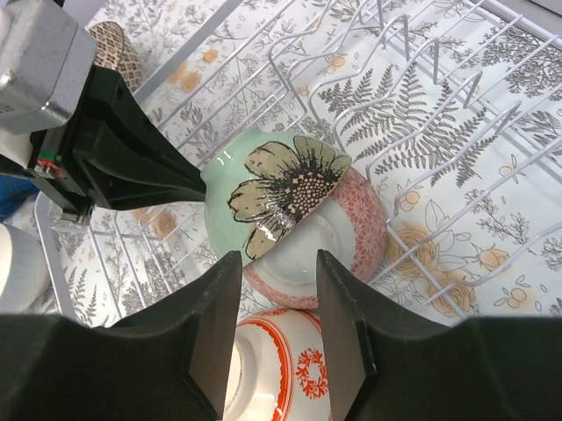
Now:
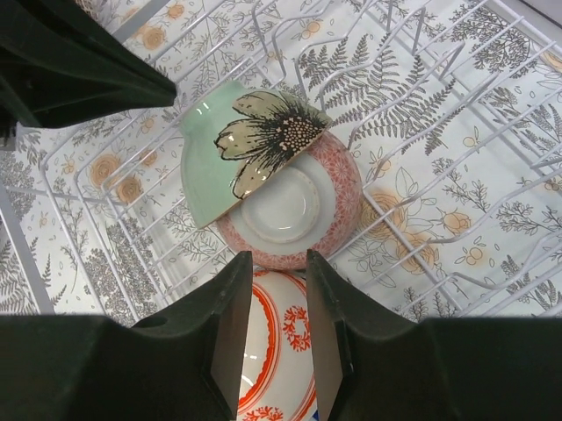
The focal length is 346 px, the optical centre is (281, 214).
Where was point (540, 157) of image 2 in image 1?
out of view
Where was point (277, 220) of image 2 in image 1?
[292, 261]
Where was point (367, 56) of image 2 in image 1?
[392, 87]
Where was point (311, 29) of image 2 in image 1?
[336, 64]
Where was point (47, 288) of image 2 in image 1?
[92, 318]
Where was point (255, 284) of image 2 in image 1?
[271, 322]
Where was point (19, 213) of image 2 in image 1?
[72, 246]
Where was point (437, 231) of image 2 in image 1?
[473, 270]
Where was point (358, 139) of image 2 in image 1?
[385, 171]
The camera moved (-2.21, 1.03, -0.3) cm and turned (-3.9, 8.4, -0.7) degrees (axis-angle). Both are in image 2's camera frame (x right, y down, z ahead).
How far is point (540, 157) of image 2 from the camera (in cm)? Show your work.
In image 1: out of view, so can't triangulate
Depth by eye ~ 25.3 cm
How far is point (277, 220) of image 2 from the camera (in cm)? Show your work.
In image 1: (292, 261)
Lens distortion: small
Corrected for the turn = (292, 261) rotated by (3.9, -8.4, 0.7) degrees = (241, 237)
Shift in x = 241 - 277 = -36 px
Pixels from centre = 241 - 281 = -40 px
Depth = (focal length * move right - pixels from centre * move ahead) / shift = (346 * (-2.21) - (-40) * (-0.3)) / (-36) = (-764.66 - 12) / (-36) = -776.66 / (-36) = 21.6 cm
